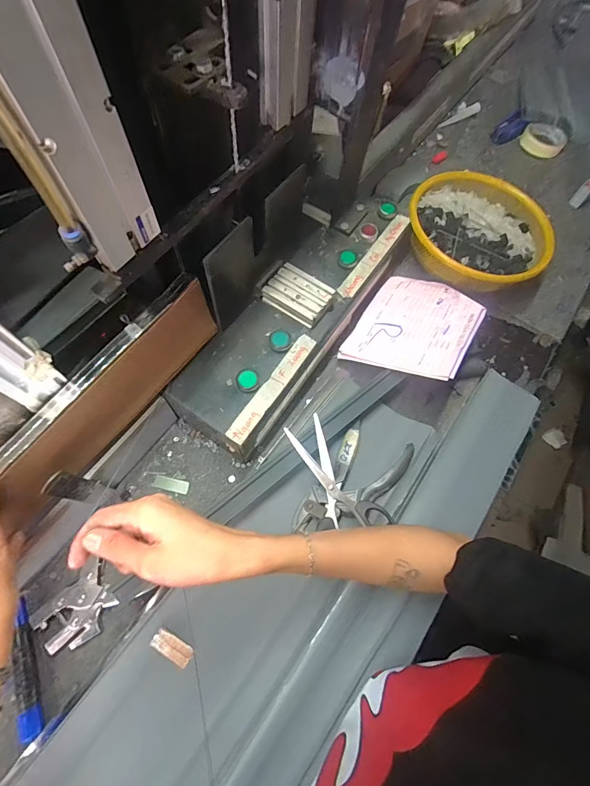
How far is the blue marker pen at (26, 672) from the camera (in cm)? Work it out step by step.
Opposite edges: (21, 597), (32, 742)
Actual span across the view ≈ 15.3 cm
Span in pixels = sqrt((32 - 21)^2 + (742 - 597)^2) = 145 px
Focal length ≈ 370 px
Depth = focal length * actual span / span in pixels = 370 * 15.3 / 145 = 39.0 cm
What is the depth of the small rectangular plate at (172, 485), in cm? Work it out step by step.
Opposite edges: (153, 481), (188, 489)
Actual span across the view ≈ 4.7 cm
Span in pixels = sqrt((188 - 153)^2 + (489 - 481)^2) = 36 px
Depth = focal length * actual span / span in pixels = 370 * 4.7 / 36 = 48.3 cm
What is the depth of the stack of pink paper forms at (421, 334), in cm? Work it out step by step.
Opposite edges: (338, 357), (486, 310)
Actual span across the view ≈ 23.4 cm
Span in pixels = sqrt((486 - 338)^2 + (357 - 310)^2) = 155 px
Depth = focal length * actual span / span in pixels = 370 * 23.4 / 155 = 55.9 cm
